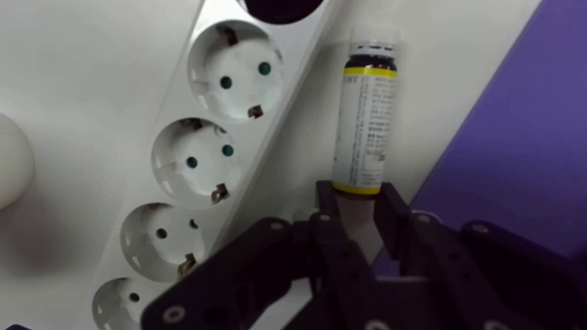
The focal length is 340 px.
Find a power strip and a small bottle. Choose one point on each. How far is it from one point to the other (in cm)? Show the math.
Power strip: pixel (202, 145), depth: about 16.0 cm
Small bottle: pixel (368, 97), depth: about 15.1 cm
Difference in the image plane: about 7.9 cm
Depth difference = 16.0 - 15.1 = 0.9 cm
Total distance = sqrt(difference in the image plane^2 + depth difference^2) = sqrt(7.9^2 + 0.9^2) = 8.0 cm
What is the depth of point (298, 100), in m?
0.177
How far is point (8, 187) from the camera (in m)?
0.181
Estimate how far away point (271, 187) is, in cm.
18.9
